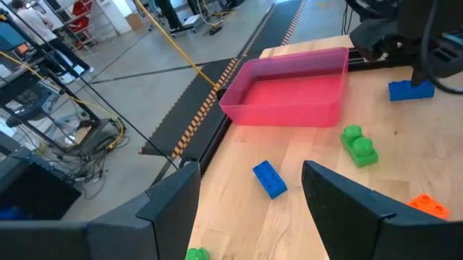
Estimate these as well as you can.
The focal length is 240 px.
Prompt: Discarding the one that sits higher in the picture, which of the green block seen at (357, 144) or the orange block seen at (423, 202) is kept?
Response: The orange block.

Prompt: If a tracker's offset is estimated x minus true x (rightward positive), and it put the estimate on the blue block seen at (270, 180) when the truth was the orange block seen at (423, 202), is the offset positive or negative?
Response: Negative.

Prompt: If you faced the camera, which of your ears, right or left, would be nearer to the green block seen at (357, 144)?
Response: Left.

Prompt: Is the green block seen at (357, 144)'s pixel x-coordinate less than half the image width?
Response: No.

